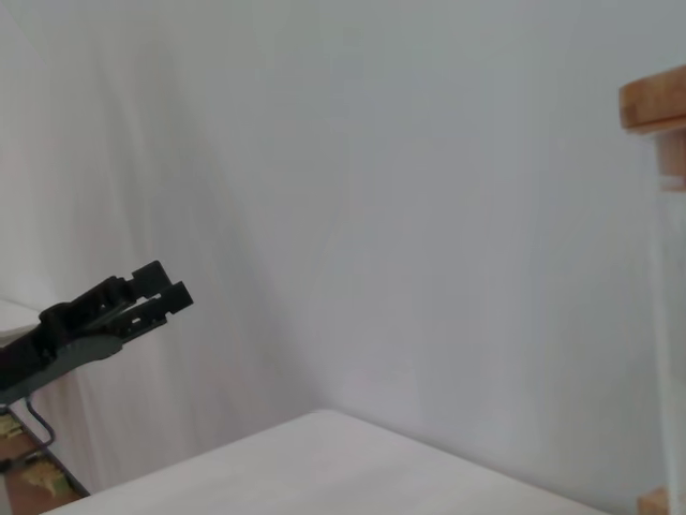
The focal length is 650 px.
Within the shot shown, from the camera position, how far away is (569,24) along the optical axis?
0.49m

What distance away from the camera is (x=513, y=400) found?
603 millimetres

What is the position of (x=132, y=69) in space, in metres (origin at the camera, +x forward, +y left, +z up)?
(1.115, 0.371, 0.323)

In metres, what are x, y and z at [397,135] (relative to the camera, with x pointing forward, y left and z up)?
(0.652, -0.047, 0.124)

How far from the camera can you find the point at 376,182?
27.12 inches

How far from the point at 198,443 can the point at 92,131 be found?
65.7cm

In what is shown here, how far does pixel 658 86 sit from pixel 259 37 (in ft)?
2.22

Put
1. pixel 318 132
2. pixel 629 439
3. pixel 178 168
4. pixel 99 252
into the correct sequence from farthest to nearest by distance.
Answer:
pixel 99 252 → pixel 178 168 → pixel 318 132 → pixel 629 439

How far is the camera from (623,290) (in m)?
0.50

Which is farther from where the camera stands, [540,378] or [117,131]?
[117,131]

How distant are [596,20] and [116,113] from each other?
96.1 centimetres

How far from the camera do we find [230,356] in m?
1.04

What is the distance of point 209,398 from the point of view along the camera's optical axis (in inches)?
44.90

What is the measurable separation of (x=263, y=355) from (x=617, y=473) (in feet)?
1.81

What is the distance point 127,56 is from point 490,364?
847 mm

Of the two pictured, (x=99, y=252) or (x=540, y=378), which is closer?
(x=540, y=378)

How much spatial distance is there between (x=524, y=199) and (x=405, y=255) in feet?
0.54

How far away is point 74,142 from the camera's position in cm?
143.0

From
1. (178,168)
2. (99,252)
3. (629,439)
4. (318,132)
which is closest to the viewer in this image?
(629,439)

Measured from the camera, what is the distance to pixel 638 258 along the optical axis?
0.48 m

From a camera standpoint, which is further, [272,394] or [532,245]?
[272,394]

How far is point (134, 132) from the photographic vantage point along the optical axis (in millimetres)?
1165

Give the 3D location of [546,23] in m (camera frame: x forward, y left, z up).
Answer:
(0.504, -0.151, 0.182)
